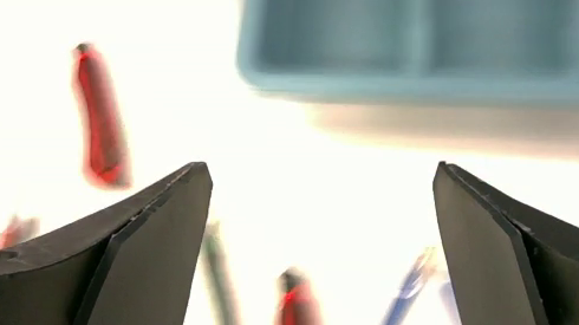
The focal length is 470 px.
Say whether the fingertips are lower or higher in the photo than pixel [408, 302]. higher
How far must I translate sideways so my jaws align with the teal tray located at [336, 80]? 1 centimetre to the right
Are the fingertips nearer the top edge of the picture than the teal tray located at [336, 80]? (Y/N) N
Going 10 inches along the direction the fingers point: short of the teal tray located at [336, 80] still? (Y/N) N
